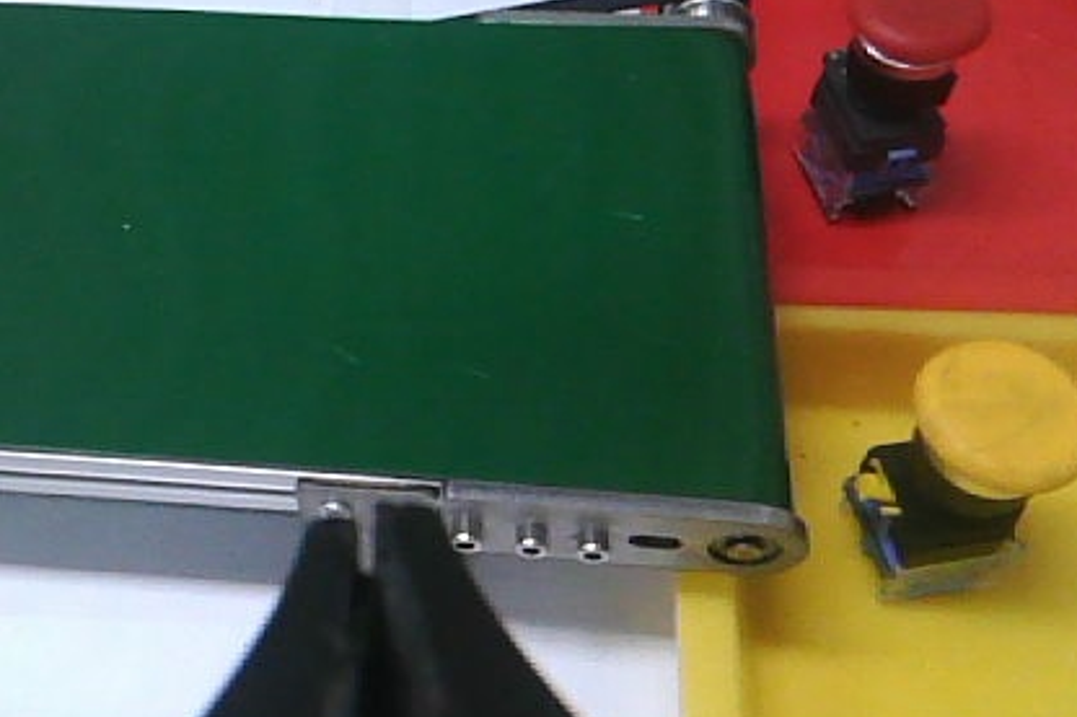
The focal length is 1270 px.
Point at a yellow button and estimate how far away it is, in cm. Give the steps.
Position in the image: (1005, 423)
Opposite edges: (1004, 342), (1004, 498)
Size in the image = 498 − 342 = 156 px
Real size ≈ 3.7 cm
Depth = focal length × real size ÷ size in the image = 1270 × 3.7 ÷ 156 = 30.1 cm
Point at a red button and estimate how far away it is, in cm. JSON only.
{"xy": [920, 11], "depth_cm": 35.5}
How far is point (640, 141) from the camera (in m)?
0.343
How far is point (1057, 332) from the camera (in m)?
0.349
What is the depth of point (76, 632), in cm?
34.4
